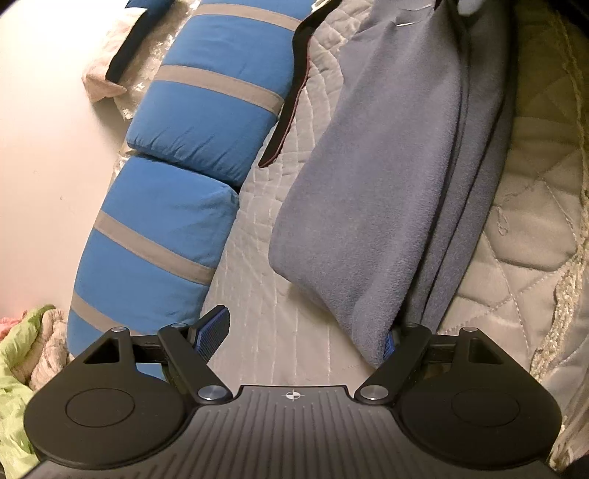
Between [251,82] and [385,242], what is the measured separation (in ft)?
1.732

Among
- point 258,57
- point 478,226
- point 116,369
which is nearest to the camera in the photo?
point 116,369

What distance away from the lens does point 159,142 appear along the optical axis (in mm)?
518

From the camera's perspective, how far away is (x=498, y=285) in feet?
0.338

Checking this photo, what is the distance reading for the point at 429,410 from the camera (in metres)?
0.051

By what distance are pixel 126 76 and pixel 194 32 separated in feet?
0.778

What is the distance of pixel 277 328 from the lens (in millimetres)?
279

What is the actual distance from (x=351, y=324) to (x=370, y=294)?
0.019 metres

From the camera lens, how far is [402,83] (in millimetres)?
164

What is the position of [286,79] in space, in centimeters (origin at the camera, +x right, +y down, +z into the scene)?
(-1.2, -36.9, 52.0)

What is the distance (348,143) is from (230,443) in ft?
0.655

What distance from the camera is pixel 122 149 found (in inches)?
24.62

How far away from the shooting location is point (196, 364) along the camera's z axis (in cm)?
7.2

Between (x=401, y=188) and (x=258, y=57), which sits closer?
(x=401, y=188)

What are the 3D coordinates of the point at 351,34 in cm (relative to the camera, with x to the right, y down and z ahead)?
(10.1, -36.5, 35.4)

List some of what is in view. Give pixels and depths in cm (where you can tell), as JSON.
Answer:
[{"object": "grey fleece garment", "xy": [386, 177], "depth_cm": 15.7}, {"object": "quilted bed cover", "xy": [264, 228]}, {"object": "quilted cream bedspread", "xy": [522, 206], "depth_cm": 9.9}]

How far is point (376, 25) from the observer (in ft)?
0.785

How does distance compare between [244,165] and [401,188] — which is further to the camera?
[244,165]
